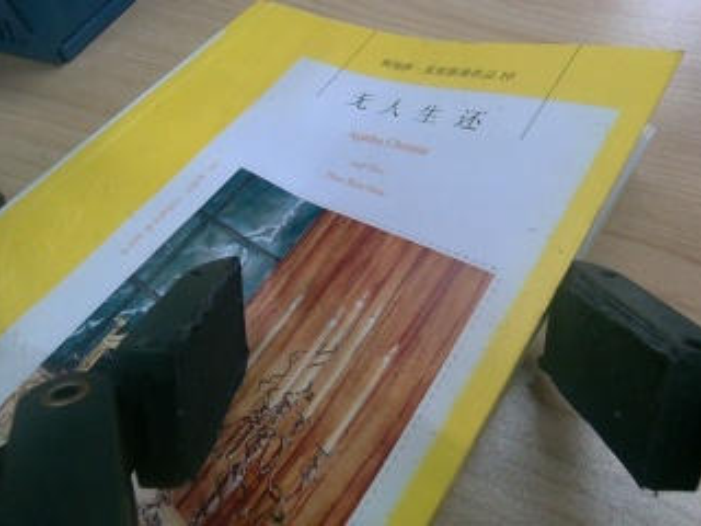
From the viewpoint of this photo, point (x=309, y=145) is 14.0 centimeters away.
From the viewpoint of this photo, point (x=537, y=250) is 9.1 centimeters away.
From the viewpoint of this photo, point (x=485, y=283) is 10.3 centimeters away.
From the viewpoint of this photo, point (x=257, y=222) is 12.8 centimeters away.
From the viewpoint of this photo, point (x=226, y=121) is 15.2 centimeters away.
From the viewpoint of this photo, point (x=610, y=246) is 12.7 centimeters away.
